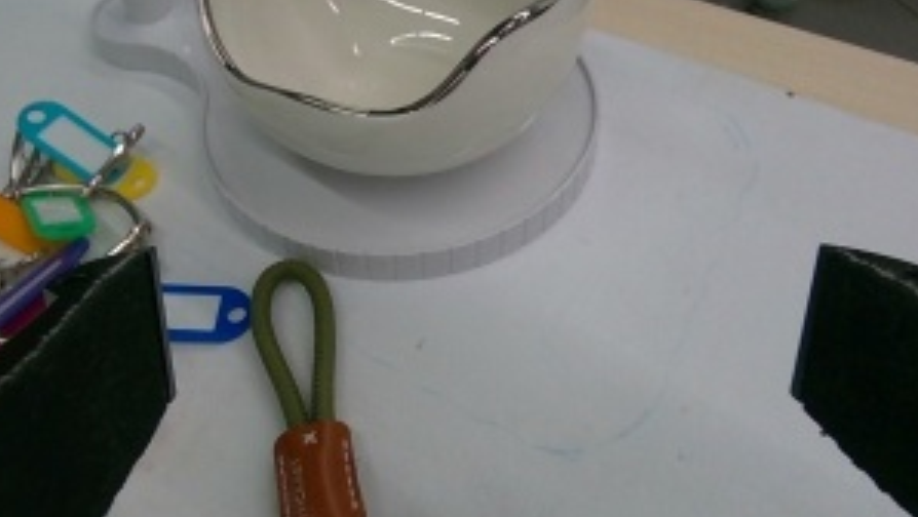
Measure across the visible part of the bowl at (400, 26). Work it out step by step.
True span ≈ 12.2 cm
Opposite edges: (204, 26), (583, 26)
Span in the image = 583 − 204 = 379 px
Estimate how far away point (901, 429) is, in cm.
7.7
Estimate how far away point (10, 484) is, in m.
0.060
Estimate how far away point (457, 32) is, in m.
0.273
